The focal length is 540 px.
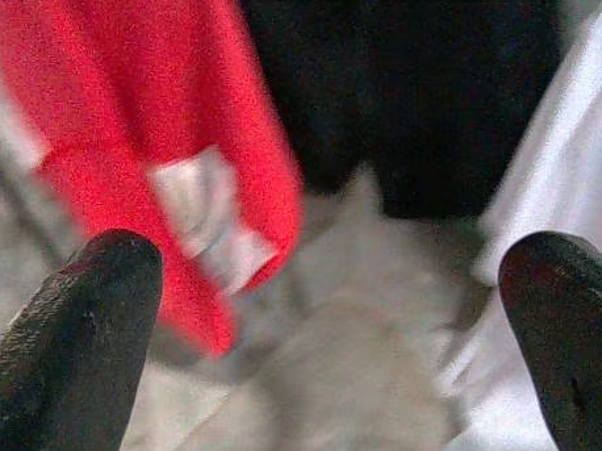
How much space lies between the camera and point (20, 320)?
0.07 metres

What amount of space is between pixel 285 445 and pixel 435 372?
0.830ft

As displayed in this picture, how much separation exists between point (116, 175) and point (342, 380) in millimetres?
520

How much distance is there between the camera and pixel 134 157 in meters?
0.46

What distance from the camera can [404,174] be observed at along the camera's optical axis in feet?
2.57

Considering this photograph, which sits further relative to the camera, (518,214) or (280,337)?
(280,337)

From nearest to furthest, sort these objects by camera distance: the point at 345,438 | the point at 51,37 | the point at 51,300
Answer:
the point at 51,300 → the point at 51,37 → the point at 345,438

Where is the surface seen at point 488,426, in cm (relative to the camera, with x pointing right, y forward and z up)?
(26.6, 75.8, -28.5)

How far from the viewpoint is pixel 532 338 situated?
0.09 metres

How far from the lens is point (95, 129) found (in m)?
0.43

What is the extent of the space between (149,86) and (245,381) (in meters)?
0.55

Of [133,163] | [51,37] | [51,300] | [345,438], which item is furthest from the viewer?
[345,438]

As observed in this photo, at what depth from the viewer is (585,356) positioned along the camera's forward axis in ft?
0.24

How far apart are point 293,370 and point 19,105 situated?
57.8 cm

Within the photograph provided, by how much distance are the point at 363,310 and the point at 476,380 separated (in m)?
0.21

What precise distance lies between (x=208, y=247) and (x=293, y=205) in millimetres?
116

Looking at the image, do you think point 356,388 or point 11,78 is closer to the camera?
point 11,78

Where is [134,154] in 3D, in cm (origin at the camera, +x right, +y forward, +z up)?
(-14.2, 45.8, 6.1)

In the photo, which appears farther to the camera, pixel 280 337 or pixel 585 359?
pixel 280 337

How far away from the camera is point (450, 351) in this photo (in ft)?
2.77

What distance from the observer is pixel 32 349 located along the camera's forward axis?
0.203ft

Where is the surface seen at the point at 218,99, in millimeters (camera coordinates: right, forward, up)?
(-67, 441, 104)

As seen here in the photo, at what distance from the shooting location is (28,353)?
6.1cm
